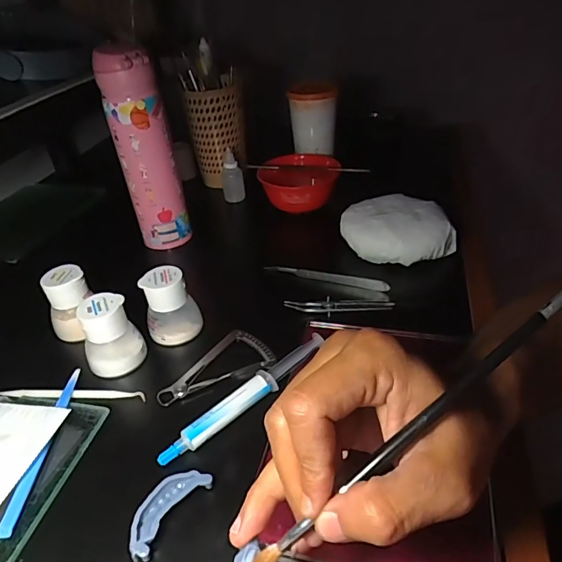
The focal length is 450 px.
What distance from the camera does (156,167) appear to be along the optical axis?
0.51 metres

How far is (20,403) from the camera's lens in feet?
1.23

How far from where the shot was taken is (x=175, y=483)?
30.2 cm

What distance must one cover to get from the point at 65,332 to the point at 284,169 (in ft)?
1.10

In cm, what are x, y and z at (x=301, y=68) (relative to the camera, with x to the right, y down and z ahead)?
(5.0, -51.8, 109.7)

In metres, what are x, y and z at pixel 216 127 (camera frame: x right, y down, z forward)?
(-0.091, -0.218, 0.639)

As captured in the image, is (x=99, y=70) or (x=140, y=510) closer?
(x=140, y=510)

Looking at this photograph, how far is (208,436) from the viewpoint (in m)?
0.33

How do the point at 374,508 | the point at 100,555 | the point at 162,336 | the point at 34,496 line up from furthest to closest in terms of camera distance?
the point at 162,336 > the point at 34,496 > the point at 100,555 > the point at 374,508

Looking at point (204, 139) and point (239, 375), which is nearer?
point (239, 375)

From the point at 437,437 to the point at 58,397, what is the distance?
319 mm

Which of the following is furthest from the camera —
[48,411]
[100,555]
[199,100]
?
[199,100]

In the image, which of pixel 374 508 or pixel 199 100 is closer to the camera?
pixel 374 508

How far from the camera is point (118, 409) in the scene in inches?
14.52

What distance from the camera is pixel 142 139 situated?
1.601 feet

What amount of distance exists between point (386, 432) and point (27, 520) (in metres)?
0.25

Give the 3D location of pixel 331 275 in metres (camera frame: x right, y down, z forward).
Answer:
(0.053, -0.006, 0.476)

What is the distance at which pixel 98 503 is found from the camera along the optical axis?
0.30 m

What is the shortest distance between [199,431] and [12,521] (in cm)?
12.9

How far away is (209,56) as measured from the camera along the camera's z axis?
2.302 ft

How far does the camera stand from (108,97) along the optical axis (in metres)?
0.47

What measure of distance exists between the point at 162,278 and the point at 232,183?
0.899ft

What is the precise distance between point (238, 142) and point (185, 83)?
11.3cm
